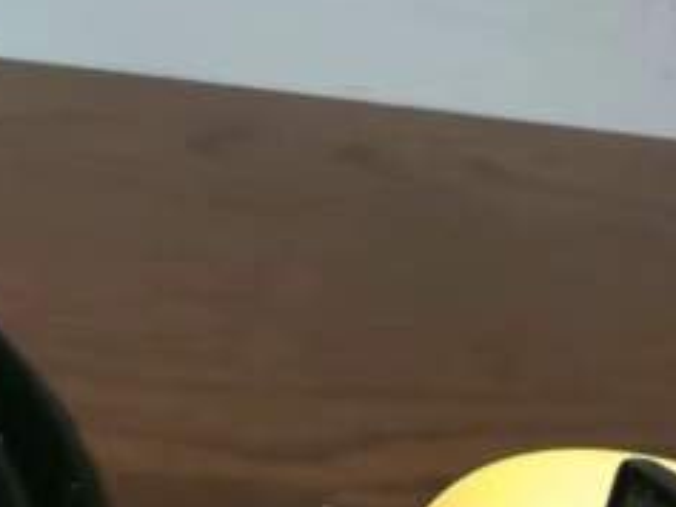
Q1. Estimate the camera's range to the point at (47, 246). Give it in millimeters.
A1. 420 mm

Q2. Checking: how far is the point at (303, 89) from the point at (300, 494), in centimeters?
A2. 35.3 cm

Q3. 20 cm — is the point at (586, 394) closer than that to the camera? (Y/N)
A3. N

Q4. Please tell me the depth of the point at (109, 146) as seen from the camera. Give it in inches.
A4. 20.2 in

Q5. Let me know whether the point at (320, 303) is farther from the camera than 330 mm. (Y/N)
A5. Y

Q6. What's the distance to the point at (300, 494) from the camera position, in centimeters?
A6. 33.3 cm

